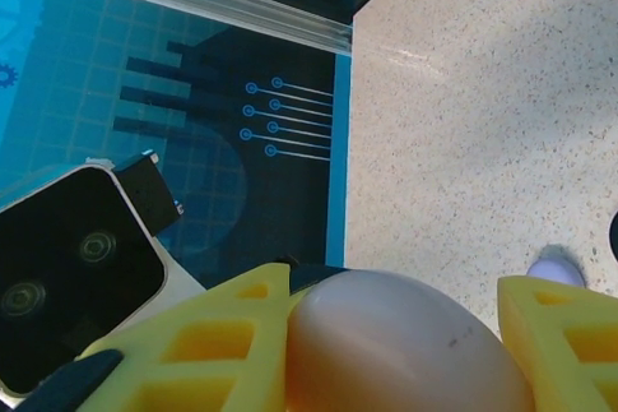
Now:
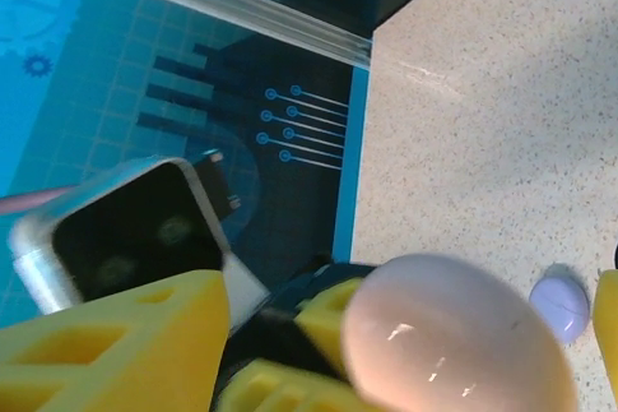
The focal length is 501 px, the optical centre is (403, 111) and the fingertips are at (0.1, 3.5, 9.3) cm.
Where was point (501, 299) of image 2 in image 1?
[442, 316]
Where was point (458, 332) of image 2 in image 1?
[392, 359]
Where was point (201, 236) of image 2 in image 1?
[138, 249]
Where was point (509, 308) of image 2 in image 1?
[449, 325]
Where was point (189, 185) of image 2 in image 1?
[119, 192]
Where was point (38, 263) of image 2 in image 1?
out of view
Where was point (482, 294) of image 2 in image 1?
[423, 313]
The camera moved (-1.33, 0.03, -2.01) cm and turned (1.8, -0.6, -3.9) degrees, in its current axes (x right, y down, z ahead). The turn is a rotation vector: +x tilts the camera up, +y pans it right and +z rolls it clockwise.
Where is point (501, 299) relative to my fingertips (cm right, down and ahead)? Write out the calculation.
Match in image 1: (442, 316)
Lens distortion: small
Corrected for the turn = (442, 316) rotated by (-1.8, 0.6, 3.9) degrees = (433, 337)
Disparity in x = 433 - 501 = -68 px
Pixels from centre = 433 - 403 = 30 px
Depth = (focal length * move right - pixels from centre * move ahead) / disparity = (501 * (-1.33) - 30 * (-2.01)) / (-68) = (-666.33 - (-60.3)) / (-68) = -606.03 / (-68) = 8.9 cm
Right of the camera = (x - centre x) * depth / focal length = (501 - 403) * 8.9 / 501 = 1.7 cm
Down from the camera = (y - centre y) * depth / focal length = (299 - 111) * 8.9 / 501 = 3.3 cm
From the fingertips = (right, down, depth) - fingertips = (1.7, 3.3, 8.9) - (0.1, 3.5, 9.3) = (1.6, -0.2, -0.4) cm
Between the fingers? yes
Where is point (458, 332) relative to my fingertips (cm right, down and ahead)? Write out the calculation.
Match in image 1: (392, 359)
Lens distortion: small
Corrected for the turn = (392, 359) rotated by (-1.8, 0.6, 3.9) degrees = (379, 378)
Disparity in x = 379 - 458 = -79 px
Pixels from centre = 379 - 403 = -24 px
Depth = (focal length * move right - pixels from centre * move ahead) / disparity = (501 * (-1.33) - (-24) * (-2.01)) / (-79) = (-666.33 - 48.24) / (-79) = -714.57 / (-79) = 9.0 cm
Right of the camera = (x - centre x) * depth / focal length = (458 - 403) * 9.0 / 501 = 1.0 cm
Down from the camera = (y - centre y) * depth / focal length = (332 - 111) * 9.0 / 501 = 4.0 cm
From the fingertips = (right, down, depth) - fingertips = (1.0, 4.0, 9.0) - (0.1, 3.5, 9.3) = (0.9, 0.5, -0.3) cm
Between the fingers? yes
